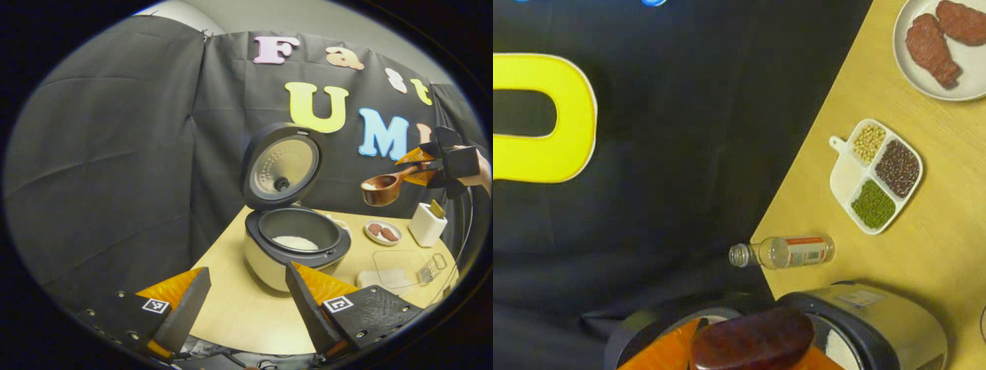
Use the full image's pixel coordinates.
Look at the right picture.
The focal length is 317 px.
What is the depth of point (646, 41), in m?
0.488
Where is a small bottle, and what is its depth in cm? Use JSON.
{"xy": [783, 251], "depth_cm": 51.0}
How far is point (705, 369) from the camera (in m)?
0.071
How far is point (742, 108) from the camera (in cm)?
61.8
